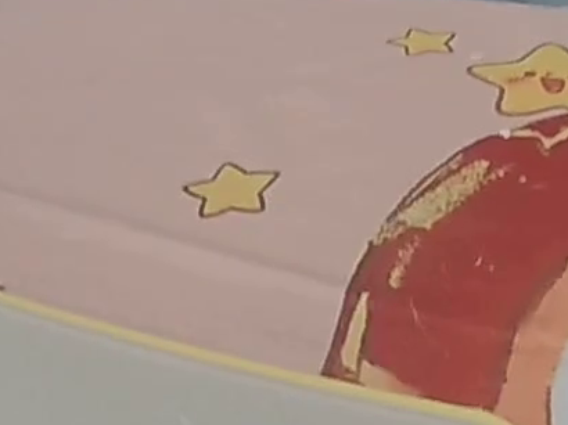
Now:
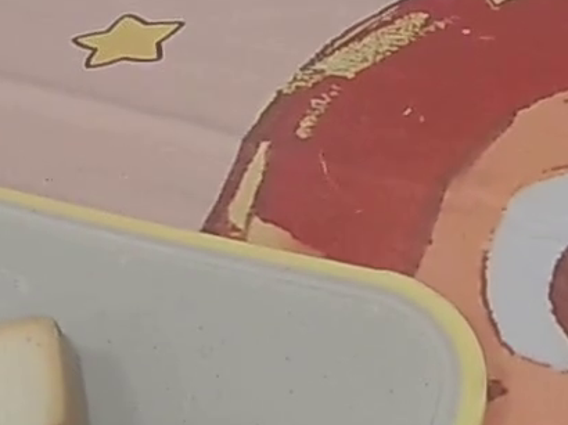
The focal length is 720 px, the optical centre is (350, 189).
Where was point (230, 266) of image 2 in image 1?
[348, 404]
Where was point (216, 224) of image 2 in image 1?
[333, 369]
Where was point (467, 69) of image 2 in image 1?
[526, 218]
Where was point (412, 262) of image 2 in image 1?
[492, 398]
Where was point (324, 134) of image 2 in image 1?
[412, 284]
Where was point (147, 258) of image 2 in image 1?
[283, 399]
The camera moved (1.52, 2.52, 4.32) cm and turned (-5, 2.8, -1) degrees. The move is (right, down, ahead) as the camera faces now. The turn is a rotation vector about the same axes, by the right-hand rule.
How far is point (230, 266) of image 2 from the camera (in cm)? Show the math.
Same point in image 1: (348, 404)
Lens distortion: too large to triangulate
Estimated depth ≈ 15.1 cm
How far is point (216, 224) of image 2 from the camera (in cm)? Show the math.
Same point in image 1: (333, 369)
Lens distortion: small
Corrected for the turn = (333, 369) rotated by (5, -2.8, 1) degrees = (296, 303)
Shift in x = 296 − 216 = 80 px
Pixels from centre = 296 − 350 = -54 px
Depth = (focal length × move right − pixels from centre × move ahead) / shift = (720 × 1.52 − (-54) × 4.32) / 80 = (1094.4 − (-233.28)) / 80 = 1327.68 / 80 = 16.6 cm
